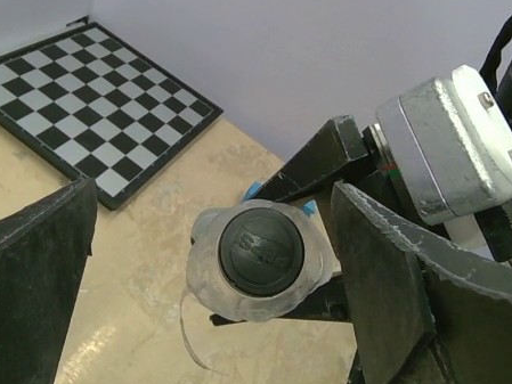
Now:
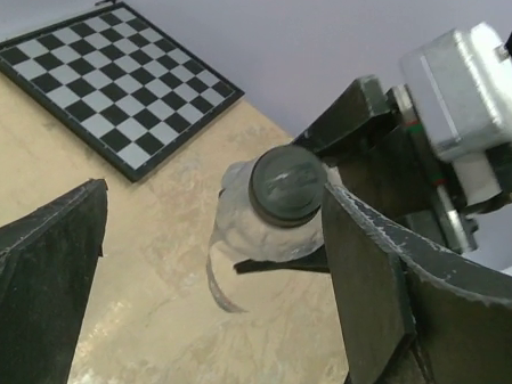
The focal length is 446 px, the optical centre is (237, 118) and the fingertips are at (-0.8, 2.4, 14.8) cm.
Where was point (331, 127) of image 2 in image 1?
[306, 169]
